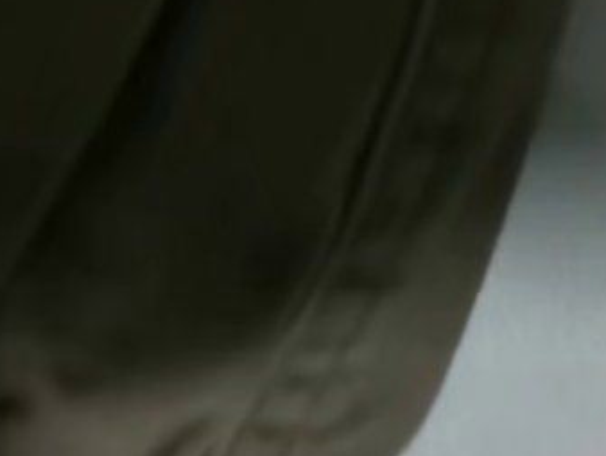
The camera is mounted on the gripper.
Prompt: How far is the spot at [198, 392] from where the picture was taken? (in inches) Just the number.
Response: 4.9

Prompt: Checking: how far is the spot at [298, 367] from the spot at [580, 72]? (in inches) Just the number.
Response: 1.8

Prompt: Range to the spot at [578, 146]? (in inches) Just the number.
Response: 4.7

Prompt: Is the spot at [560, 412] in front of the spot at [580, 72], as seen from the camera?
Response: nope

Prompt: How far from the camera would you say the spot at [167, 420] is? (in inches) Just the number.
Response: 5.0

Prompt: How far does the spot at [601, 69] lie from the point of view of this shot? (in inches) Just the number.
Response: 4.5

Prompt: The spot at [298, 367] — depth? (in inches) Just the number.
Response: 4.9

